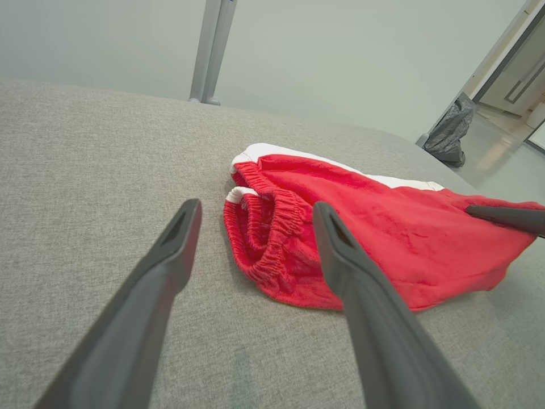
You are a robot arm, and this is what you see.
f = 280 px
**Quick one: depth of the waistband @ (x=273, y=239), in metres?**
0.181m

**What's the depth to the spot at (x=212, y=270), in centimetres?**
18.1cm

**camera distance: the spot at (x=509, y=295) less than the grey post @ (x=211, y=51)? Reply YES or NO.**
YES

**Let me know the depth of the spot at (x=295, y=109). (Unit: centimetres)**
81.9cm

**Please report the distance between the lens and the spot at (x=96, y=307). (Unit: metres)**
0.139m

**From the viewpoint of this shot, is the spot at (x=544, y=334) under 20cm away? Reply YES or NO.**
NO

